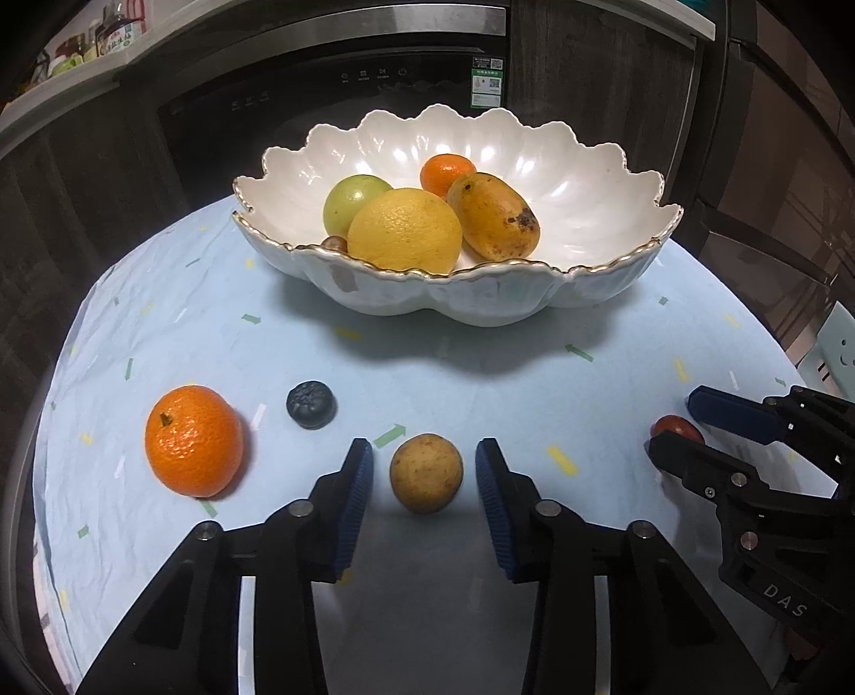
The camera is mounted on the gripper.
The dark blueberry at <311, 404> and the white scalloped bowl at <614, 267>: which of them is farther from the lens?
The dark blueberry

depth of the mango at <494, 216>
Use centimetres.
15.4 centimetres

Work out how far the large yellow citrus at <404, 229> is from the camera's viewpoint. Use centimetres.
13.2 centimetres

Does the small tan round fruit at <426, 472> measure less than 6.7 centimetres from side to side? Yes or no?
Yes

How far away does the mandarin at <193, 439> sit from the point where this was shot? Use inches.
3.9 inches

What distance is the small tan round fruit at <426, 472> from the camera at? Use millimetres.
103 millimetres

